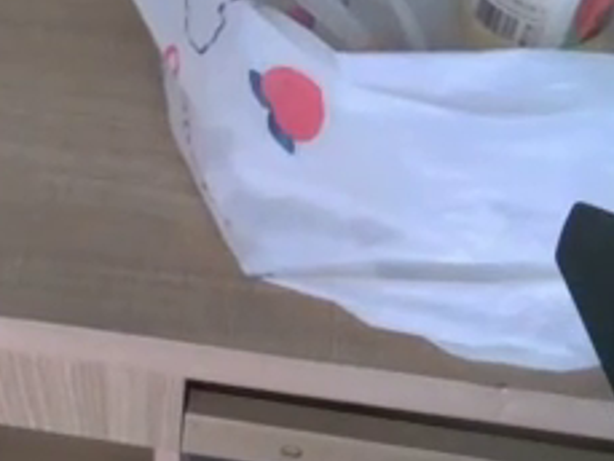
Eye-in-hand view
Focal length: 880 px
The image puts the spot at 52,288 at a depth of 13.6 inches.
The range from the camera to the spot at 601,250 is 5.1 inches.
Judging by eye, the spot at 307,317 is 14.0 inches from the camera.
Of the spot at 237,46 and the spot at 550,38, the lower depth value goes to the spot at 237,46.
